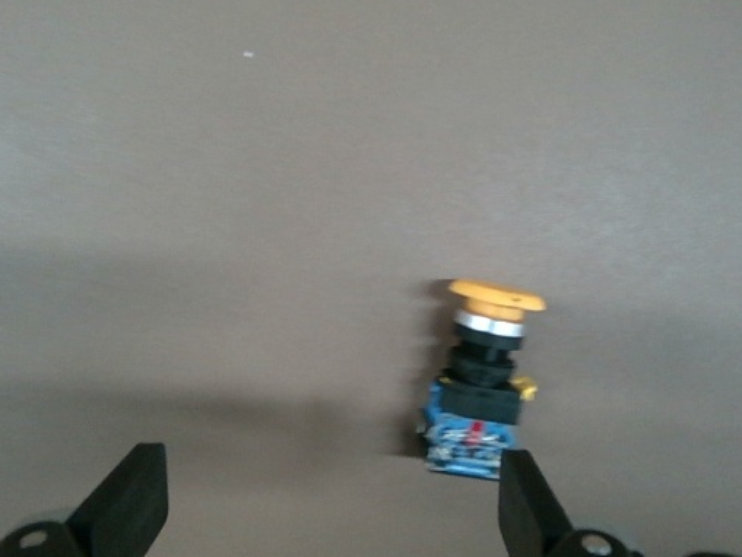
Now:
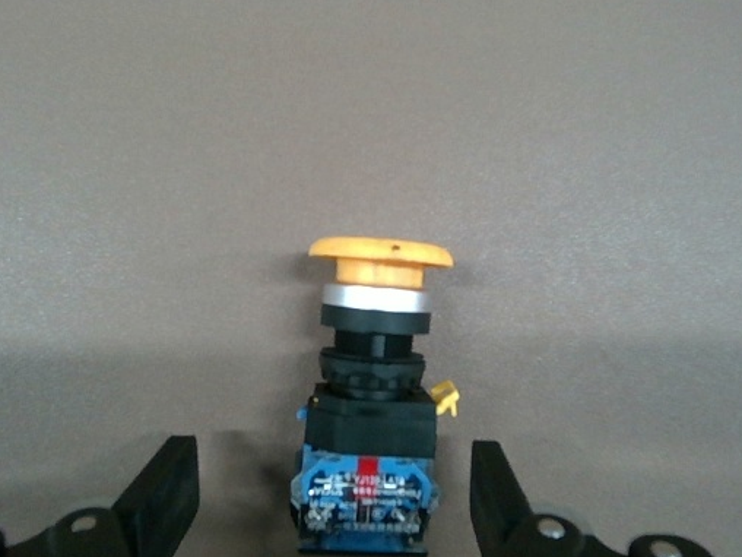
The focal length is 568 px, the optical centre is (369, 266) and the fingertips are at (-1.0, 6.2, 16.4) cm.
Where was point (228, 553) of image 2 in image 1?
[370, 469]
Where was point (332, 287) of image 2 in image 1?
[463, 313]
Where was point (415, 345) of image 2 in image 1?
[511, 354]
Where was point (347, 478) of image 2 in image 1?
[464, 431]
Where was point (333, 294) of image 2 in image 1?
[463, 318]
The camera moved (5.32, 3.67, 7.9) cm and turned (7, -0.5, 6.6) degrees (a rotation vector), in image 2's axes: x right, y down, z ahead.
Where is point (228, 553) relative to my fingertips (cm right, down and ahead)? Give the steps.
Same point in image 1: (370, 469)
Lens distortion: small
With the camera's turn undone = (370, 469) rotated by (-7, 0.5, -6.6) degrees = (404, 549)
Shift in x = 404 - 228 = 176 px
Pixels from centre = 404 - 369 = 35 px
Depth = (focal length * move right - pixels from centre * move ahead) / shift = (568 * 5.32 - 35 * 7.9) / 176 = (3021.76 - 276.5) / 176 = 2745.26 / 176 = 15.6 cm
Right of the camera = (x - centre x) * depth / focal length = (228 - 369) * 15.6 / 568 = -3.9 cm
Down from the camera = (y - centre y) * depth / focal length = (553 - 266) * 15.6 / 568 = 7.9 cm
From the fingertips = (right, down, depth) - fingertips = (-3.9, 7.9, 15.6) - (-1.0, 6.2, 16.4) = (-2.9, 1.7, -0.8) cm
Between the fingers? maybe
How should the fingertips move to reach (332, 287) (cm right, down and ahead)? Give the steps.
Same point in image 1: (463, 313)
Lens distortion: small
With the camera's turn undone = (463, 313) rotated by (-7, 0.5, -6.6) degrees = (479, 372)
Shift in x = 479 - 332 = 147 px
Pixels from centre = 479 - 369 = 110 px
Depth = (focal length * move right - pixels from centre * move ahead) / shift = (568 * 5.32 - 110 * 7.9) / 147 = (3021.76 - 869) / 147 = 2152.76 / 147 = 14.6 cm
Right of the camera = (x - centre x) * depth / focal length = (332 - 369) * 14.6 / 568 = -1.0 cm
Down from the camera = (y - centre y) * depth / focal length = (287 - 266) * 14.6 / 568 = 0.5 cm
From the fingertips = (right, down, depth) - fingertips = (-1.0, 0.5, 14.6) - (-1.0, 6.2, 16.4) = (0.0, -5.7, -1.8) cm
Between the fingers? no
